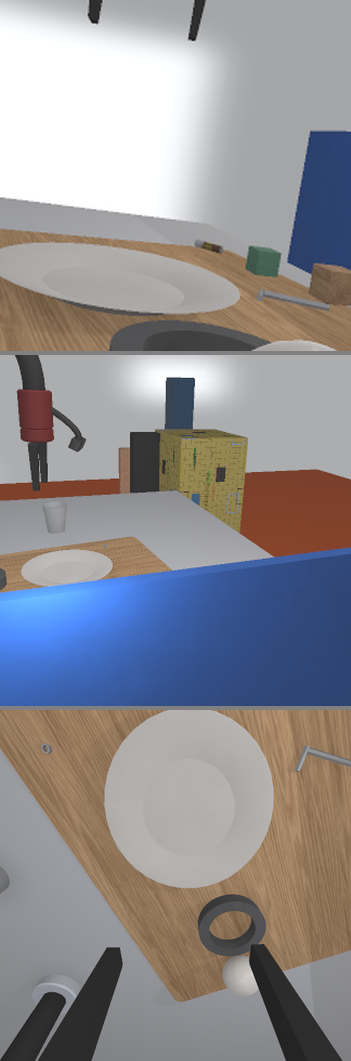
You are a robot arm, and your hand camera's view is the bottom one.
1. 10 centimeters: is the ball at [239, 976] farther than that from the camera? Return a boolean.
True
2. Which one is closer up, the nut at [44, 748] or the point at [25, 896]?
The nut at [44, 748]
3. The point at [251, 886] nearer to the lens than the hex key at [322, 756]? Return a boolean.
False
